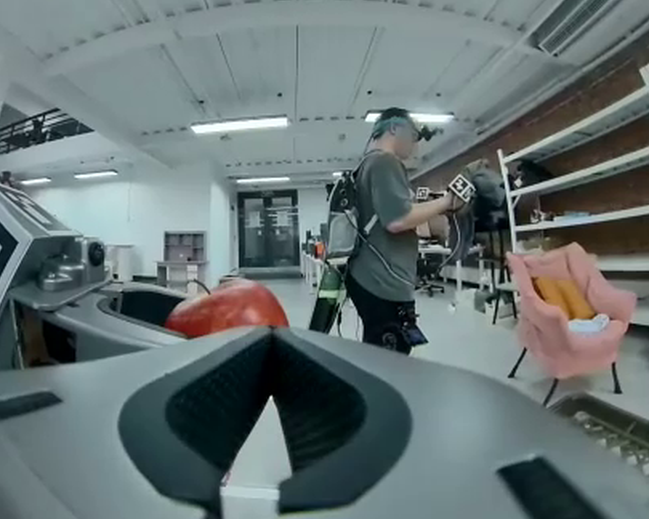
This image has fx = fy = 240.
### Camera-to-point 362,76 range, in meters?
I'd estimate 1.97 metres.

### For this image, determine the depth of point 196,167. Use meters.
About 3.39 metres.

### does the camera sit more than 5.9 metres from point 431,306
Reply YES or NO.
NO

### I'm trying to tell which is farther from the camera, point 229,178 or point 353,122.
Point 229,178, by depth.

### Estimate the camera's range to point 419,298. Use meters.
I'd estimate 3.48 metres.

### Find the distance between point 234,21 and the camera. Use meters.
1.00 metres.

